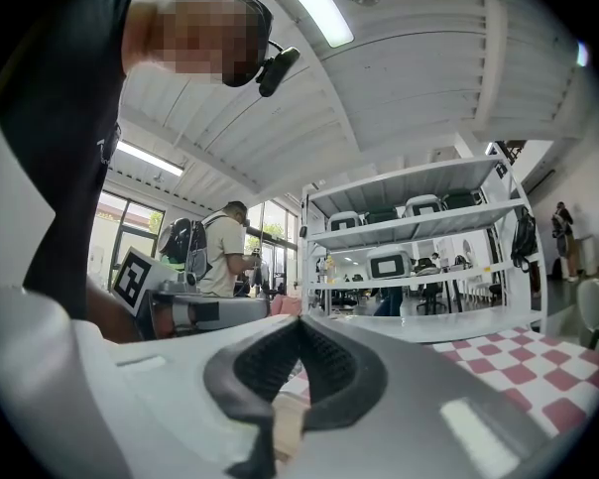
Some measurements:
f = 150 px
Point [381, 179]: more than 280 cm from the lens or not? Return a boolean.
false

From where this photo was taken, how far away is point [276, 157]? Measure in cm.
236.5 cm.

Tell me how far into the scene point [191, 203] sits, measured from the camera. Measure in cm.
Somewhere near 364.3 cm.

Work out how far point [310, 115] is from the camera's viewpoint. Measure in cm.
About 162.7 cm from the camera.

